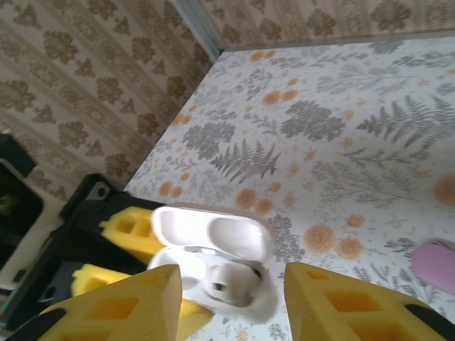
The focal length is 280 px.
### Is the earbud's width bigger than 40 millimetres?
A: Yes
B: No
B

### How far off is the earbud from whoever took this picture?
A: 191 millimetres
B: 107 millimetres
B

### How far from the camera would you say the case lid is?
A: 68 millimetres
B: 114 millimetres
B

### Based on this photo, what's the distance between the case lid at 237,234 and the white charging case at 204,237?
16 millimetres

